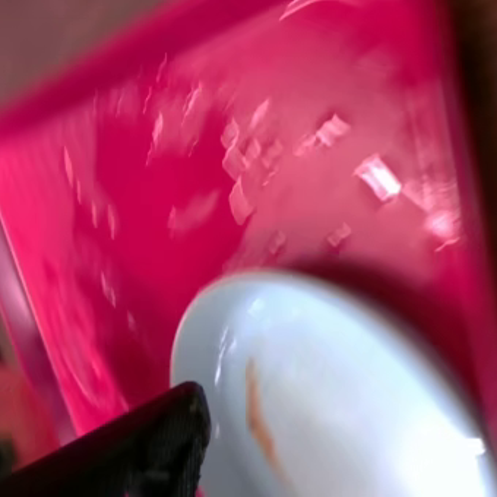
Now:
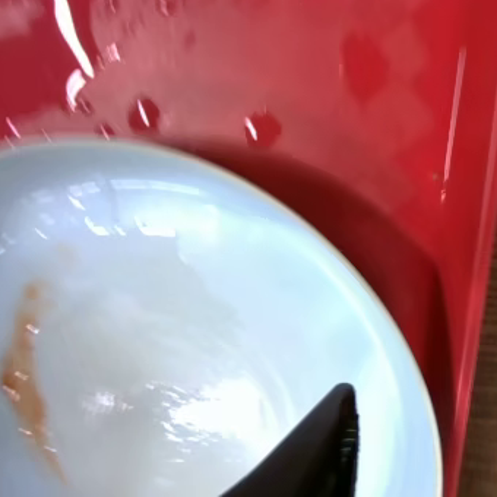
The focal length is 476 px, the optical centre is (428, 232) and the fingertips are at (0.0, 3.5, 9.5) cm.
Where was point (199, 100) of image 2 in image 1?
[300, 230]
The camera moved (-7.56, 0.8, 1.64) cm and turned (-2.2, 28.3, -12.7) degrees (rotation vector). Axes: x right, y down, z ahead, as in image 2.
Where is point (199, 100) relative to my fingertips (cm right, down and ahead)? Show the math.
Same point in image 1: (300, 230)
Lens distortion: small
Without the rotation = (300, 230) rotated by (2.2, -28.3, 12.7) degrees = (-12, 138)
Disparity in x = -12 - 199 = -211 px
Pixels from centre = -12 - 428 = -440 px
Depth = (focal length · move right - pixels from centre · move ahead) / disparity = (476 · (-7.56) - (-440) · 1.64) / (-211) = (-3598.56 - (-721.6)) / (-211) = -2876.96 / (-211) = 13.6 cm
Right of the camera = (x - centre x) · depth / focal length = (199 - 428) · 13.6 / 476 = -6.5 cm
Down from the camera = (y - centre y) · depth / focal length = (100 - 232) · 13.6 / 476 = -3.8 cm
Offset = (right, down, depth) - fingertips = (-6.5, -3.8, 13.6) - (0.0, 3.5, 9.5) = (-6.5, -7.3, 4.1) cm
Is that point where the fingertips would close? no
